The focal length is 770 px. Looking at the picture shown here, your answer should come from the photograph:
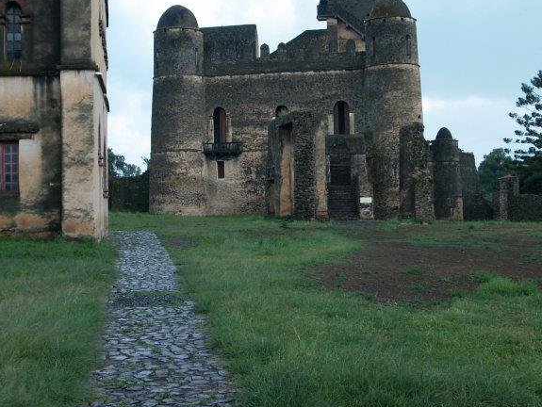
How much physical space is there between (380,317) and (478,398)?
2.98 meters

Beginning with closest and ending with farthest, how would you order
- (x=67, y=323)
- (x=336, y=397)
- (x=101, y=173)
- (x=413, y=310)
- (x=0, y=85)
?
(x=336, y=397), (x=67, y=323), (x=413, y=310), (x=0, y=85), (x=101, y=173)

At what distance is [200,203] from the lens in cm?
4353

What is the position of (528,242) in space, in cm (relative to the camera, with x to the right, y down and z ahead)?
(698, 104, 2151)

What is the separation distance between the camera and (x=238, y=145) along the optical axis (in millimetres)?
45244

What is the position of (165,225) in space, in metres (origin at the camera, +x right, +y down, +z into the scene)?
(-3.94, 0.82, 28.64)

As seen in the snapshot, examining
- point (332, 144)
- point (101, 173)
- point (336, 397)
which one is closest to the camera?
point (336, 397)

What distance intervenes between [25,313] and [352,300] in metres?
4.14

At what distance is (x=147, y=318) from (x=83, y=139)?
7.92m

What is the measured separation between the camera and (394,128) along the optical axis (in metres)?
41.9

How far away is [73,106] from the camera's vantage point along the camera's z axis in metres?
16.0

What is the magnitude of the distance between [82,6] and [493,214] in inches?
1176

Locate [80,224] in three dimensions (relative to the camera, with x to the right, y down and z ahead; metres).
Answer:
(-4.00, 0.45, 16.06)

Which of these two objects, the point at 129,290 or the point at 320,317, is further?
the point at 129,290

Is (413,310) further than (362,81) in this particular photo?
No

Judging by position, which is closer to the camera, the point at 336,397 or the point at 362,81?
the point at 336,397

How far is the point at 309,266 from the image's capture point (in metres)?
14.4

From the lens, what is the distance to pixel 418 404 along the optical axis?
5.53 meters

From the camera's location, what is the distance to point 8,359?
643cm

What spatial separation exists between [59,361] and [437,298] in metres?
5.90

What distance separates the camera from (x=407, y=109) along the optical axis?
1653 inches

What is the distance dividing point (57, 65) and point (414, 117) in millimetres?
28824

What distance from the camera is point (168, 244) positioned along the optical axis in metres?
19.0
